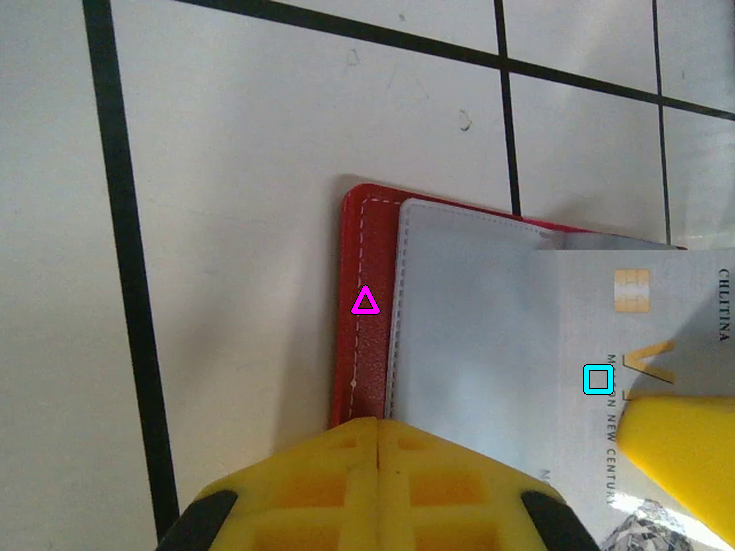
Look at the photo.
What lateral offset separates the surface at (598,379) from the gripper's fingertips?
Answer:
From here, 5.9 centimeters right.
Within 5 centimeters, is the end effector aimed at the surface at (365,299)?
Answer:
yes
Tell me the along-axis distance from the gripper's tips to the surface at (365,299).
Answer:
The surface at (365,299) is 1.3 centimeters ahead.
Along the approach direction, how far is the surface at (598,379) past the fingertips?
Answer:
Roughly 2.5 centimeters ahead of the tips.
